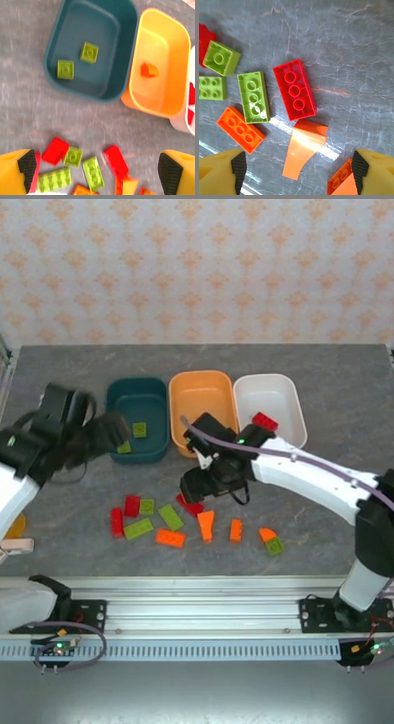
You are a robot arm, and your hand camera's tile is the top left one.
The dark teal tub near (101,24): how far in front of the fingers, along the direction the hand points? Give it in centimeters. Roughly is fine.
35 cm
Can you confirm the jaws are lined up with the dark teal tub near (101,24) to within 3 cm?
nope
